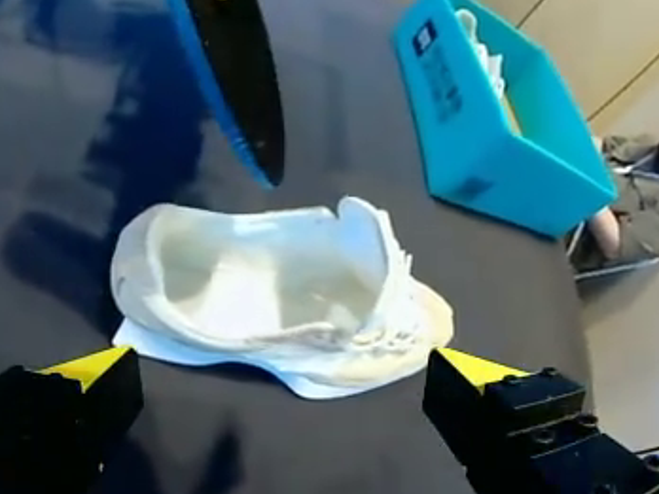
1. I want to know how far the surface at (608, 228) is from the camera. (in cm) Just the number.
105.1
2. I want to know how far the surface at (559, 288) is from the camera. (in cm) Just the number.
56.7
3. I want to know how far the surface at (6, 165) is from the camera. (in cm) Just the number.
25.8
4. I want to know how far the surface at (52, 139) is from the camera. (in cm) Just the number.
28.9
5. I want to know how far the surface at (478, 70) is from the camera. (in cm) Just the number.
43.4
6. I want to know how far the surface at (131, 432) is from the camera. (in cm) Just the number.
23.9
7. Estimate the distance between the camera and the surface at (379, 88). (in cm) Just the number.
55.0
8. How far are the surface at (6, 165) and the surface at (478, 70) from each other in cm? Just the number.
52.0
